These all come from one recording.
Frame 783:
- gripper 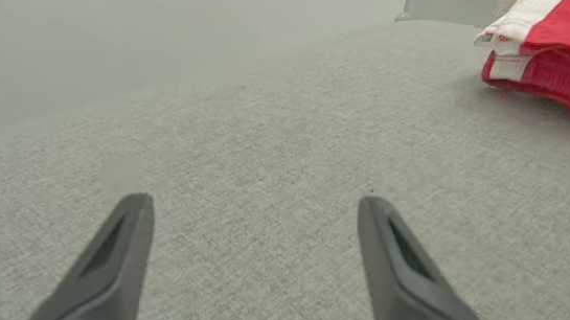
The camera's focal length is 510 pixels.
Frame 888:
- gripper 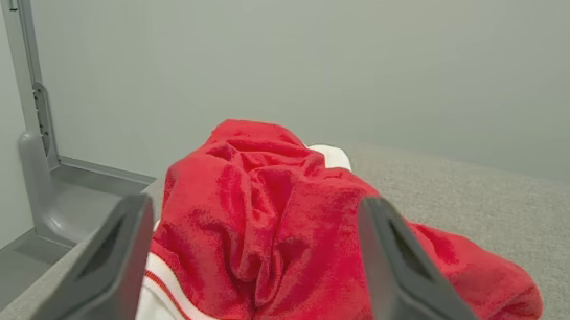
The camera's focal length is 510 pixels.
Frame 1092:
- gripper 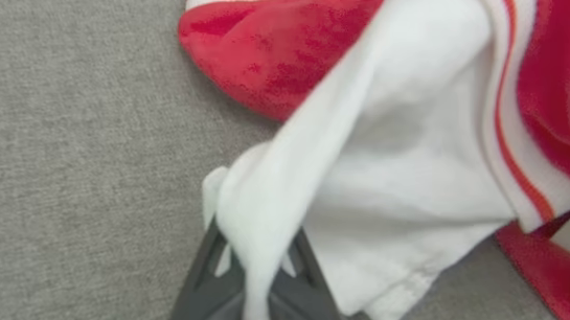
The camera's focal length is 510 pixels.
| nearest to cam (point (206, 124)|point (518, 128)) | point (518, 128) |
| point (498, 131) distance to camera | 12.3 cm |
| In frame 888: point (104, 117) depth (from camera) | 99.7 cm |
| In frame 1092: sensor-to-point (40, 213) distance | 12.9 cm |
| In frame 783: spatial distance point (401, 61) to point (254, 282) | 29.2 cm |
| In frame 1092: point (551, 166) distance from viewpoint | 13.3 cm |
